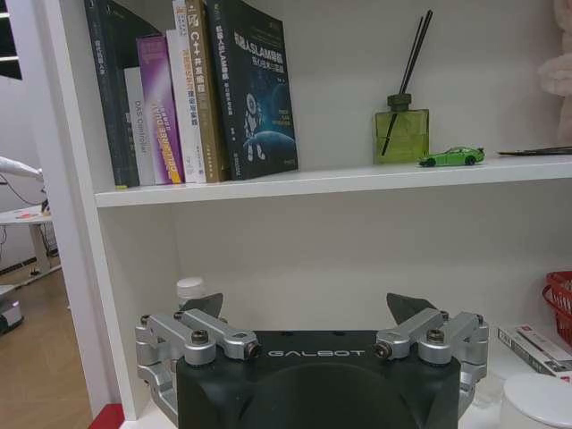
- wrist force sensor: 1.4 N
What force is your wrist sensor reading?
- My wrist force sensor reads 1.4 N.
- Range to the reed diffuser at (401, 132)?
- roughly 60.7 cm
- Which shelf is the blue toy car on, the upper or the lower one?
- The toy car is green, not blue, and it's on the upper shelf.
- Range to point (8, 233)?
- roughly 382.4 cm
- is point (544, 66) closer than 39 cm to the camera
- no
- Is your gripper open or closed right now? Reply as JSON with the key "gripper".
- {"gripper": "open"}
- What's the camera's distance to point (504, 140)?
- roughly 63.6 cm
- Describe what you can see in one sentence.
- My gripper is in front of a white shelf unit that holds a row of books, a green glass bottle with dark sticks and a small green toy car, with a red basket at the right.
